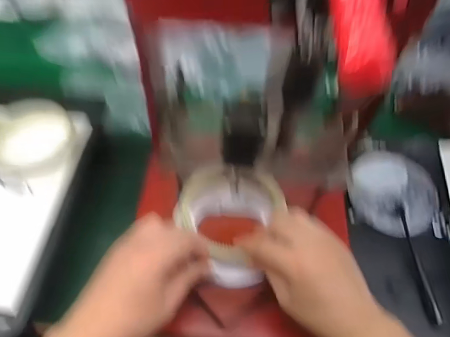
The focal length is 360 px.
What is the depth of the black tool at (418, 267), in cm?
48.8
